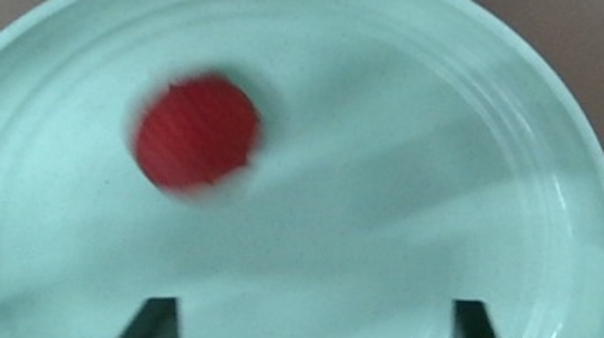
Question: If the camera pans steadily, which direction, left or right, makes the blurred strawberry near column 197, row 137 drop out of view soonest?
Answer: right

Question: Nudging the blurred strawberry near column 197, row 137 so it sits nearer the image's vertical centre line means moving it which way, right or left?
Answer: right

